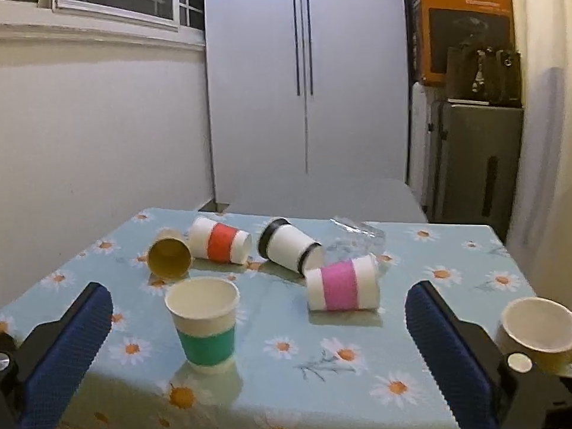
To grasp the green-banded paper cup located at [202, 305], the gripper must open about 6.0 cm.
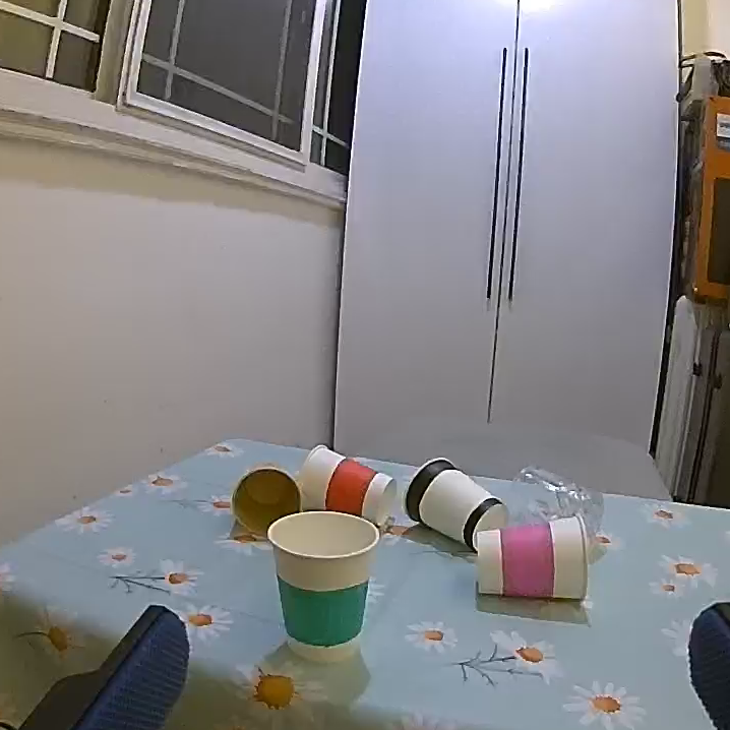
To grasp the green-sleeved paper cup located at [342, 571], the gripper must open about 6.0 cm.
